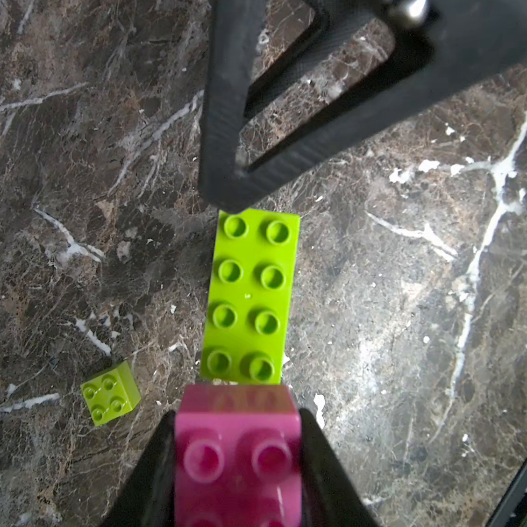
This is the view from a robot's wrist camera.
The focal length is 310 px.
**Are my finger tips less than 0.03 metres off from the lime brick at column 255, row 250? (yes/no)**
No

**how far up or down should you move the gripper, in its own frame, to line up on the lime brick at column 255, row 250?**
0.033 metres up

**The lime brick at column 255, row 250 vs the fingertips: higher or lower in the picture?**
Higher

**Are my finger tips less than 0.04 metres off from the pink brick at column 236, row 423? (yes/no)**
Yes

